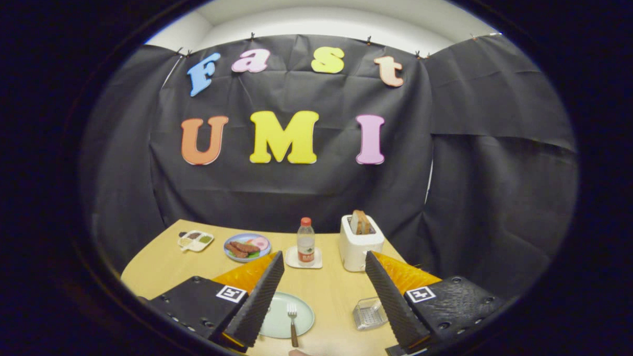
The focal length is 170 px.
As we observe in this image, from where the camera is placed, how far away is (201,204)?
2.779 ft

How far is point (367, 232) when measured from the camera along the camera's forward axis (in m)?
0.539

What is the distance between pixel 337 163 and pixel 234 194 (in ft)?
1.968

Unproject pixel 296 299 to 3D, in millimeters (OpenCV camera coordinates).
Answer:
(-64, 392, 350)

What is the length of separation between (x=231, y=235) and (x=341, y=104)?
3.160 ft

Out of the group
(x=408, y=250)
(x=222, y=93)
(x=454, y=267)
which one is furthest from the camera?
(x=408, y=250)

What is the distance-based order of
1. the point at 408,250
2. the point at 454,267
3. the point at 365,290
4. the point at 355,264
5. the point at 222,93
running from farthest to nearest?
1. the point at 408,250
2. the point at 222,93
3. the point at 454,267
4. the point at 355,264
5. the point at 365,290

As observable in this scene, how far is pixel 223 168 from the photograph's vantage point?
83.4cm

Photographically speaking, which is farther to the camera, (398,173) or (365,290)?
(398,173)

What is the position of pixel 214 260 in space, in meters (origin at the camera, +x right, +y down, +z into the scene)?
(-0.414, 0.370, 0.492)

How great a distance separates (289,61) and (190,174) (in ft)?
3.162

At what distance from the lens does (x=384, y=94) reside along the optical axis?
81.0 cm

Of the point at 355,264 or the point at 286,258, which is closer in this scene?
the point at 355,264

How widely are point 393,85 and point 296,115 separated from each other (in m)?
0.624

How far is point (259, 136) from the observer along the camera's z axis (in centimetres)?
82.4

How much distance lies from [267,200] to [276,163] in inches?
9.31

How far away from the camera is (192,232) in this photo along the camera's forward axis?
62.8 cm

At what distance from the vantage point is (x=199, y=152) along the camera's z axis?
79.7cm

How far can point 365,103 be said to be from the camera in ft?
2.691

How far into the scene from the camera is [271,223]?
0.908 metres

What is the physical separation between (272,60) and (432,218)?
56.63 inches

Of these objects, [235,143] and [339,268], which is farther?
[235,143]

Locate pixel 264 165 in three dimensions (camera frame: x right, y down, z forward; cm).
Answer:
(-27.6, -7.7, 85.3)
